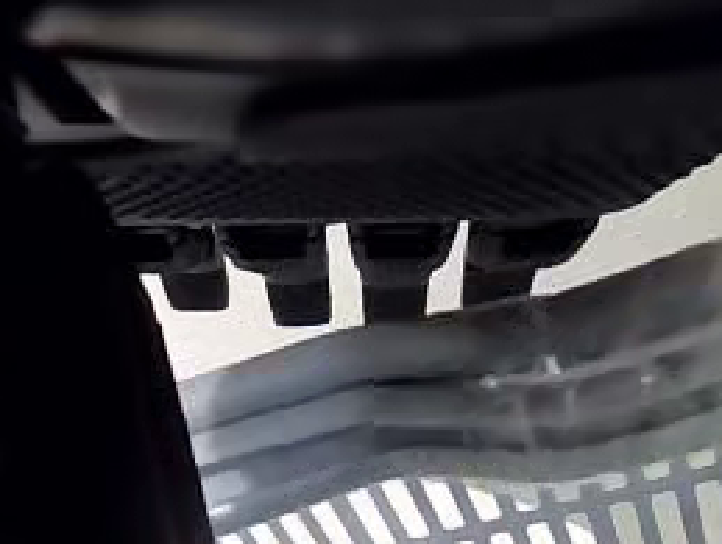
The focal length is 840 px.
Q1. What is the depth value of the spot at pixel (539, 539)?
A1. Estimated at 35.8 centimeters.

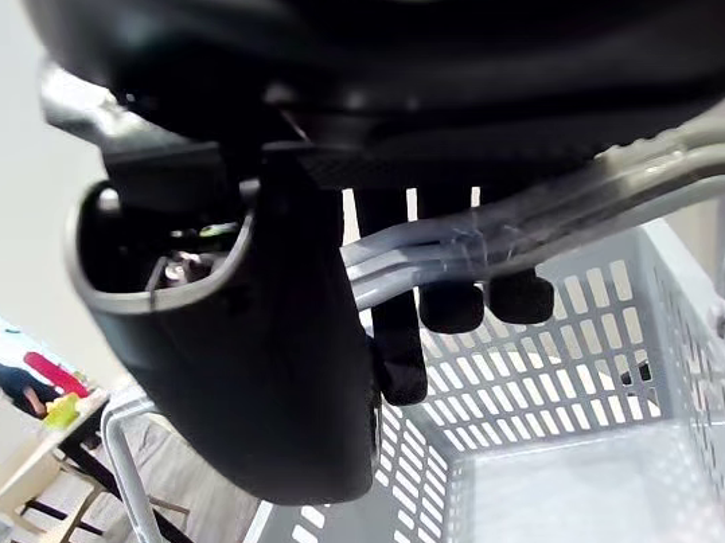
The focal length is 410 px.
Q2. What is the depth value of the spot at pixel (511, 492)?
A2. Estimated at 35.6 centimeters.

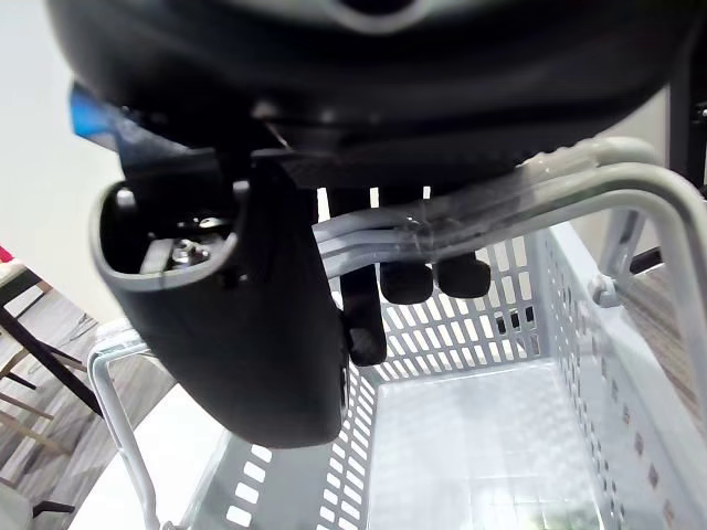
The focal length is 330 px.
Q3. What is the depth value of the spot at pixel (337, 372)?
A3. Estimated at 8.6 centimeters.

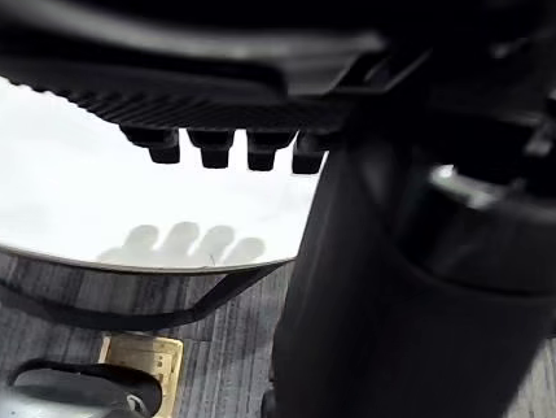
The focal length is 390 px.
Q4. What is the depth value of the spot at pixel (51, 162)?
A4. Estimated at 28.9 centimeters.

